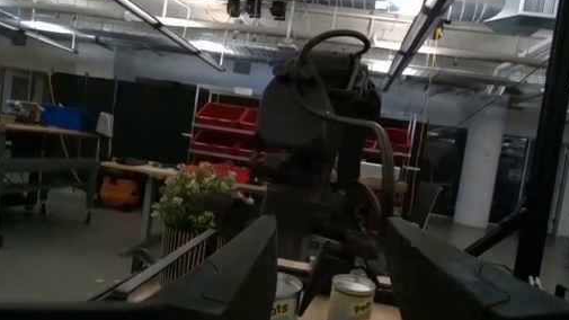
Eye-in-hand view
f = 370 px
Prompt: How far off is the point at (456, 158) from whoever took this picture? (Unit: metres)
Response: Roughly 4.9 metres from the viewpoint.

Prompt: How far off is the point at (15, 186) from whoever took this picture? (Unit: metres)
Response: Roughly 3.6 metres from the viewpoint.

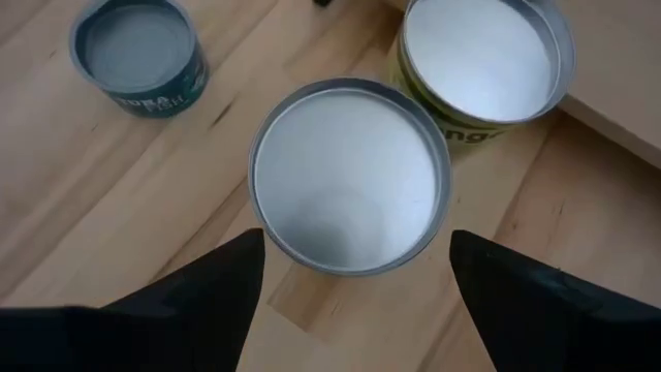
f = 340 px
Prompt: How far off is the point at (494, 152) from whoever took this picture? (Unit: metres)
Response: Roughly 0.2 metres from the viewpoint.

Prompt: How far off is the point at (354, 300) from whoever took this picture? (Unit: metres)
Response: Roughly 0.2 metres from the viewpoint.

